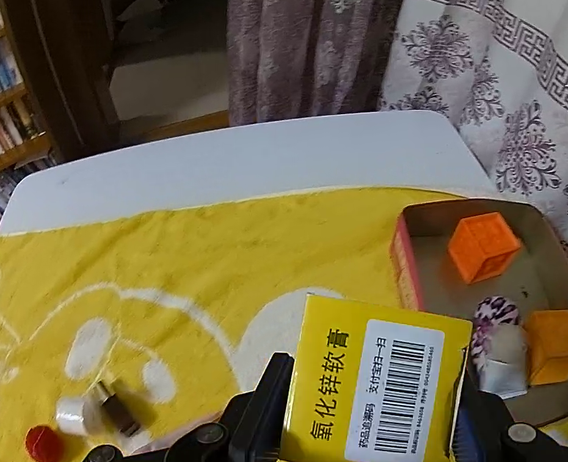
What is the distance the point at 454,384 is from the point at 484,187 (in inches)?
18.22

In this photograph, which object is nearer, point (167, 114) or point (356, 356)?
point (356, 356)

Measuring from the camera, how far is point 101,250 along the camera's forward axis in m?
0.440

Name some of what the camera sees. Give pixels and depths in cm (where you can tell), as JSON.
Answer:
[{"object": "yellow medicine box", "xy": [375, 387], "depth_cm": 8.2}, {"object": "red cap", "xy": [44, 442]}, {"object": "white table", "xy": [237, 152], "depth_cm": 54.3}, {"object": "yellow towel", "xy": [176, 274], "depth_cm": 40.8}, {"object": "open container", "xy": [495, 287]}, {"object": "white cap", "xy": [74, 414], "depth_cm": 27.7}]

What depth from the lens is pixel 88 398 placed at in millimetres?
288

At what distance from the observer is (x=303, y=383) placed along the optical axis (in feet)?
0.280

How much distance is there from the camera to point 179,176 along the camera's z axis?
1.699 feet

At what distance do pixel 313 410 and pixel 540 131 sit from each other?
0.429 m

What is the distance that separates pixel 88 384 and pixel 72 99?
1467mm

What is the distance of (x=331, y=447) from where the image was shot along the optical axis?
79mm

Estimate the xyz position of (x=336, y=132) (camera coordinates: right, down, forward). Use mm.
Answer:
(76, -151, 560)

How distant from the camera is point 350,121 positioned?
1.900ft

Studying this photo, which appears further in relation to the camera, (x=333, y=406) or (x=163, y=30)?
(x=163, y=30)

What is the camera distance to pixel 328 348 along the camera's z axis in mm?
87

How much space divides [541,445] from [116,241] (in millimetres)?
476

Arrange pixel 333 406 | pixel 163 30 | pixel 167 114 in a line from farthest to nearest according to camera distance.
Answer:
pixel 163 30
pixel 167 114
pixel 333 406

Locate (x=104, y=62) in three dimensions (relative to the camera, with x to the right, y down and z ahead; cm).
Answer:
(-126.3, -113.3, 216.4)

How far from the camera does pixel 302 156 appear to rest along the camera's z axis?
1.725 ft
